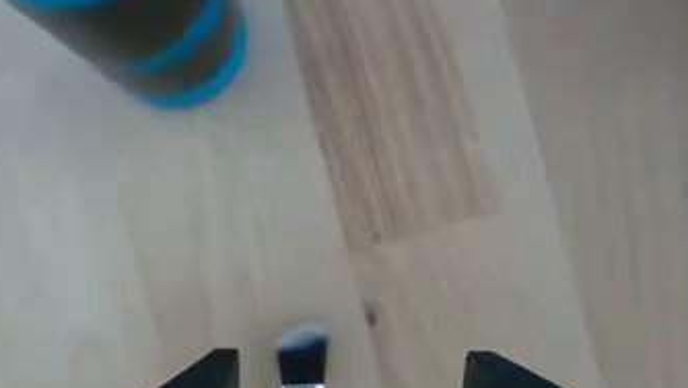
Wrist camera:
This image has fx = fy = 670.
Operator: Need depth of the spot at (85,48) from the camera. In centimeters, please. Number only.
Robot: 10.3
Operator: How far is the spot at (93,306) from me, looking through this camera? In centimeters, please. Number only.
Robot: 14.8
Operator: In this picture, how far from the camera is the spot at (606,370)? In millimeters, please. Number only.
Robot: 149
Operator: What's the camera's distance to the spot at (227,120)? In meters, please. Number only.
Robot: 0.152
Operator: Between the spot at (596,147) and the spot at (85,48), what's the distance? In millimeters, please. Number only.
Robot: 109
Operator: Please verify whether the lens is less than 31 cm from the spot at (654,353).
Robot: Yes
